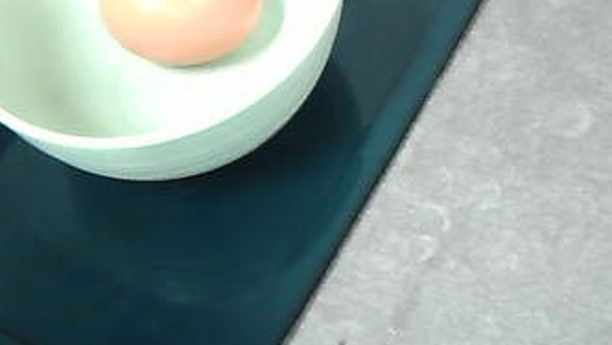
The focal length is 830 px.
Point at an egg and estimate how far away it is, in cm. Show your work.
Pixel: (181, 2)
Edge pixels: (100, 3), (260, 3)
Span in the image = 260 − 100 = 160 px
Physical span ≈ 5.8 cm
Depth = focal length × physical span ÷ span in the image = 830 × 5.8 ÷ 160 = 30.1 cm
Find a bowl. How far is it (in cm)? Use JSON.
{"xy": [37, 58], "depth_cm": 29.7}
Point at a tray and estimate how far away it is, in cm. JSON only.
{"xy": [141, 303], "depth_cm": 28.9}
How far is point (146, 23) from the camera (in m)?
0.29
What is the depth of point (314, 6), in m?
0.29
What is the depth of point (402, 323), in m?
0.28
